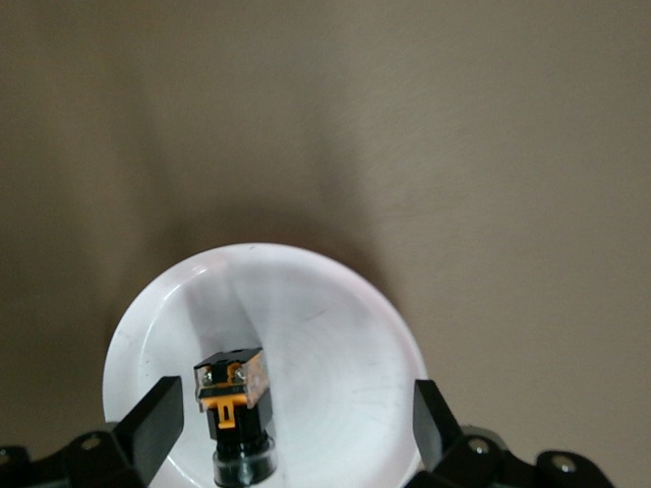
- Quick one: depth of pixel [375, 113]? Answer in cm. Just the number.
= 21.4
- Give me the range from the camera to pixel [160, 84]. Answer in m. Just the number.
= 0.217
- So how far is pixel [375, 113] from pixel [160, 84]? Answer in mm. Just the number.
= 121
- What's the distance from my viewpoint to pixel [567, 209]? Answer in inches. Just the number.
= 8.5
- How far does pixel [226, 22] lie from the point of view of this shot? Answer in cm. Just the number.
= 21.1
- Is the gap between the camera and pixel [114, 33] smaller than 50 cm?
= Yes
